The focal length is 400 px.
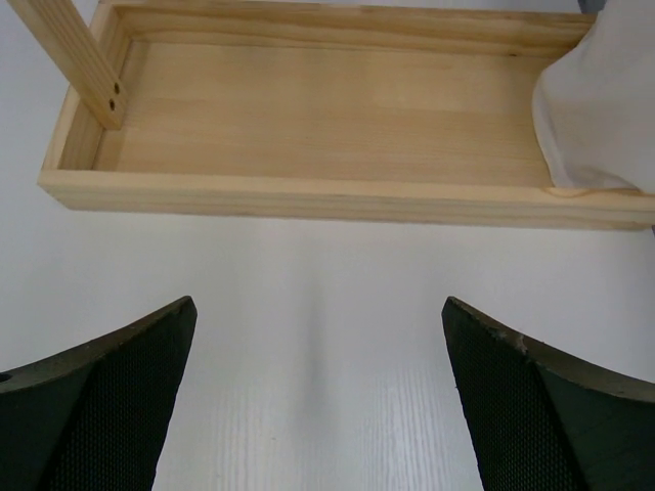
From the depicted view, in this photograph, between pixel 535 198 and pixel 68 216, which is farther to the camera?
pixel 68 216

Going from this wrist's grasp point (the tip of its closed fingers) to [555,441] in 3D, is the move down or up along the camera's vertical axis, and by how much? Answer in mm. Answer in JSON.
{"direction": "down", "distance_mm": 17}

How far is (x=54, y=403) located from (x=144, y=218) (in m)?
0.349

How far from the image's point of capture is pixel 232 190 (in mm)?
347

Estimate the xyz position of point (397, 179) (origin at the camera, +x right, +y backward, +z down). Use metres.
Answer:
(0.071, -0.407, -0.070)

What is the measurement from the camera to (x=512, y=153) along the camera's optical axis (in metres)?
0.420

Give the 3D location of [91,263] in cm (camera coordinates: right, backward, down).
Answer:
(-22.1, -37.3, 1.4)

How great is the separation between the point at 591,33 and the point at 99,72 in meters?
0.495

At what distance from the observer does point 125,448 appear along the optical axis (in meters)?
0.097

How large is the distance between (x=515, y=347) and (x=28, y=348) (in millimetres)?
398

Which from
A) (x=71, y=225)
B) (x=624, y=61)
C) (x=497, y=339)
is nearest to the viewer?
(x=497, y=339)

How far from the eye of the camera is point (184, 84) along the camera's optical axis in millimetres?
447

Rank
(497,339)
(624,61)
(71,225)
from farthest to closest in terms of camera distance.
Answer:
(71,225), (624,61), (497,339)

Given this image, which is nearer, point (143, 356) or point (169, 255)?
point (143, 356)

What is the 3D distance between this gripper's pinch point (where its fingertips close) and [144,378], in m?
0.064

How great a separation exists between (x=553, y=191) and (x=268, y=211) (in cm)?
25.7

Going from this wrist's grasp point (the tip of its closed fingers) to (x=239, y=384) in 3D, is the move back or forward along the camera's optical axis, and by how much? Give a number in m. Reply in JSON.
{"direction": "forward", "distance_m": 0.187}

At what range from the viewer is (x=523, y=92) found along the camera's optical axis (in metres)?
0.450

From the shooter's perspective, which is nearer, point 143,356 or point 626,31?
point 143,356

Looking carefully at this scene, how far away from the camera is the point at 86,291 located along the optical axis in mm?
363

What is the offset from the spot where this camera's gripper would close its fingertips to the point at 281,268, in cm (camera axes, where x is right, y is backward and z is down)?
(-3.9, -22.5, -0.2)

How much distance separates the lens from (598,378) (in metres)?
0.077

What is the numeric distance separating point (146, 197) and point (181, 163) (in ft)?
0.212

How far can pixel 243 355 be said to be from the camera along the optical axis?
344 millimetres

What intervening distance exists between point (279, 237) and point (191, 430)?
0.595 ft

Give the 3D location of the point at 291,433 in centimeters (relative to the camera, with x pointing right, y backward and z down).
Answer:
(-2.9, -32.3, 14.9)

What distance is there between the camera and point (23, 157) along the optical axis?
41.5 centimetres
